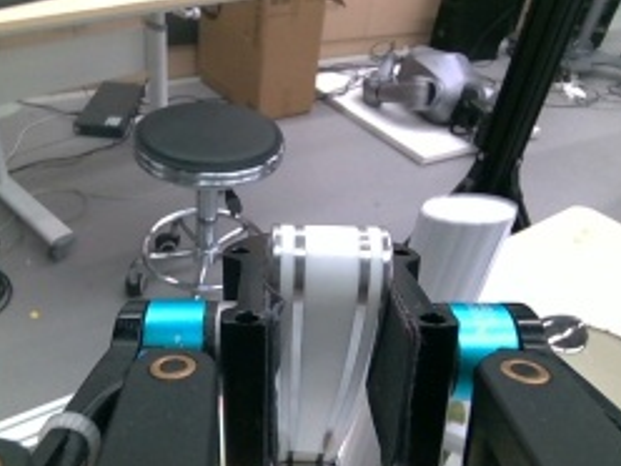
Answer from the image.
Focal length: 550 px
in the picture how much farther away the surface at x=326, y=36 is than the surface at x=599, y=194 2.9 feet
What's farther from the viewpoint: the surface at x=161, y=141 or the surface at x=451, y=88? The surface at x=451, y=88
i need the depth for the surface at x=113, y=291 4.5 feet
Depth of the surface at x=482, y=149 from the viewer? 4.7 feet
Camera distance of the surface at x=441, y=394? 0.3 feet
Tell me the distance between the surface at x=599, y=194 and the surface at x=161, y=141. 5.8 feet
